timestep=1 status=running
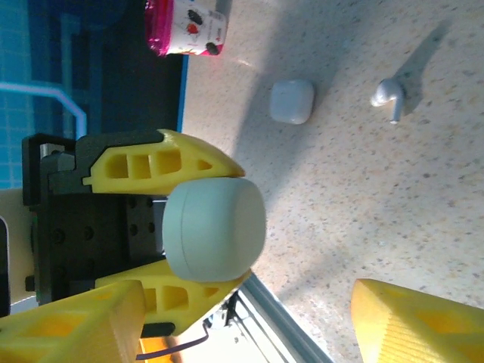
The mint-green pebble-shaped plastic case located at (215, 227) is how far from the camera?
The mint-green pebble-shaped plastic case located at (215, 227) sits about 10.6 cm away.
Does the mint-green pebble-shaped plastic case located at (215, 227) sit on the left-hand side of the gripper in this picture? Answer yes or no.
Yes.
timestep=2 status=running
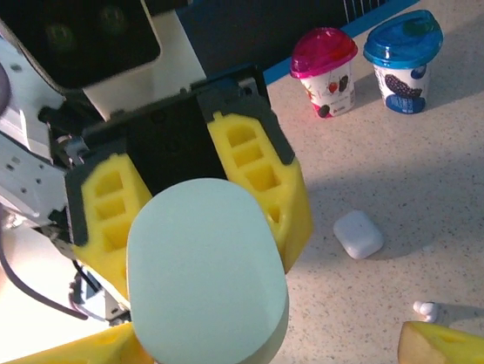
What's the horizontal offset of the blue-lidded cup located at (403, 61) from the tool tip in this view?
Roughly 16.2 cm to the right.
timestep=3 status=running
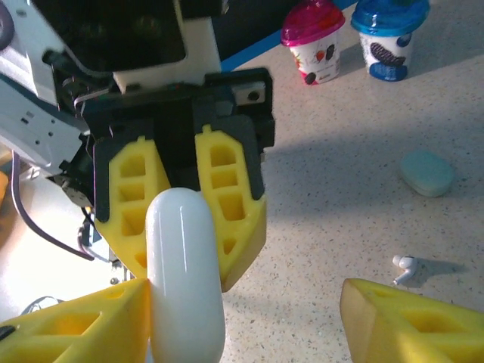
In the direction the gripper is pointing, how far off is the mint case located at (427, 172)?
Roughly 23.6 cm.
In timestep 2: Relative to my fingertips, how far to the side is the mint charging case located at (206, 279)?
Roughly 1.8 cm to the left.
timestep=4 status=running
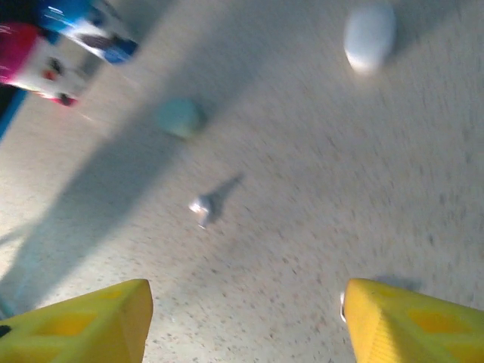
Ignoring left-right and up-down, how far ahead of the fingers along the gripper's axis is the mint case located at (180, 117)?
26.0 cm.
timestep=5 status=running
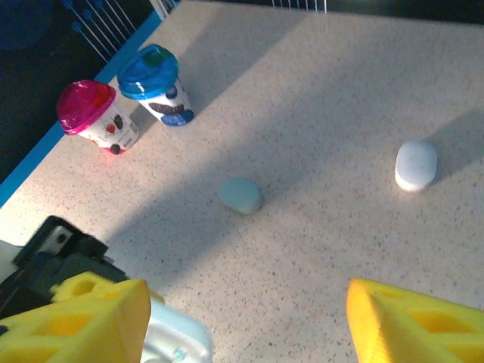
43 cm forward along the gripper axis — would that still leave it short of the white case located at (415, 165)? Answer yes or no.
No.
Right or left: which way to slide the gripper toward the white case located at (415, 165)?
My answer: right.
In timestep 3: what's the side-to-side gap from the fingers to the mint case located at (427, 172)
Best guess: 20.6 cm to the right.
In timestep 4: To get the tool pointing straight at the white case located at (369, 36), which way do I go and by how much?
Go 10.8 cm to the right and 7.5 cm up.
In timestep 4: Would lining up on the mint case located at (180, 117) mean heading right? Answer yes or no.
No.
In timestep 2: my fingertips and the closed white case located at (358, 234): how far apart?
It's 31.4 cm.
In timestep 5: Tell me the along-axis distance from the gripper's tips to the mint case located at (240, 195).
I'd say 26.9 cm.
